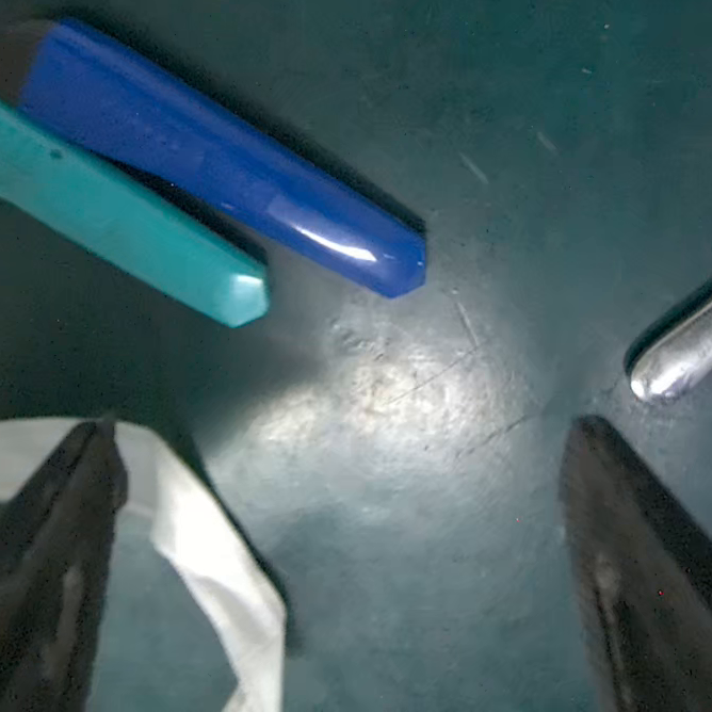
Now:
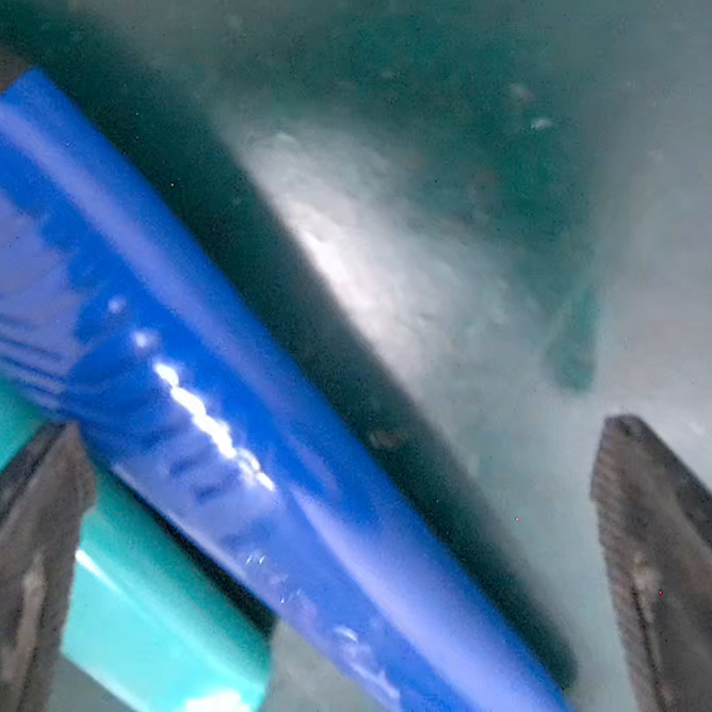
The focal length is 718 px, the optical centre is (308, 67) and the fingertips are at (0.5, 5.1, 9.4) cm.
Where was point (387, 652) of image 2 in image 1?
[278, 229]
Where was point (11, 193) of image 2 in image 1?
[67, 60]
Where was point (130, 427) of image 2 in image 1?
[136, 139]
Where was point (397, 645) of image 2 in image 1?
[278, 224]
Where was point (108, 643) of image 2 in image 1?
[157, 265]
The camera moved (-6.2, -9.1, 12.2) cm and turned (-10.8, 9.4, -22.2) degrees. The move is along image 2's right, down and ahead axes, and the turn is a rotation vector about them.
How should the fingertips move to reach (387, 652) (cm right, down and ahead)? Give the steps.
In image 1: (278, 229)
Lens distortion: small
Corrected for the turn = (278, 229) rotated by (10.8, -9.4, 22.2) degrees = (129, 50)
Shift in y = 50 - 652 = -602 px
Pixels from centre = 50 - 67 = -17 px
Depth = (focal length * move down - pixels from centre * move ahead) / shift = (718 * (-9.1) - (-17) * 12.2) / (-602) = (-6533.8 - (-207.4)) / (-602) = -6326.4 / (-602) = 10.5 cm
Right of the camera ~ 1.1 cm
Down from the camera ~ 8.0 cm
From the fingertips = (right, down, depth) - fingertips = (1.1, 8.0, 10.5) - (0.5, 5.1, 9.4) = (0.6, 2.9, 1.1) cm
Between the fingers? no
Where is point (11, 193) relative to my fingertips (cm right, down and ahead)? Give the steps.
In image 1: (67, 60)
Lens distortion: small
Corrected for the turn = (67, 60) rotated by (10.8, -9.4, 22.2) degrees = (-30, -205)
Shift in y = -205 - 193 = -398 px
Pixels from centre = -205 - 67 = -272 px
Depth = (focal length * move down - pixels from centre * move ahead) / shift = (718 * (-9.1) - (-272) * 12.2) / (-398) = (-6533.8 - (-3318.4)) / (-398) = -3215.4 / (-398) = 8.1 cm
Right of the camera = (x - centre x) * depth / focal length = (11 - 308) * 8.1 / 718 = -3.4 cm
Down from the camera = (y - centre y) * depth / focal length = (193 - 67) * 8.1 / 718 = 1.4 cm
From the fingertips = (right, down, depth) - fingertips = (-3.4, 1.4, 8.1) - (0.5, 5.1, 9.4) = (-3.9, -3.7, -1.3) cm
Between the fingers? no
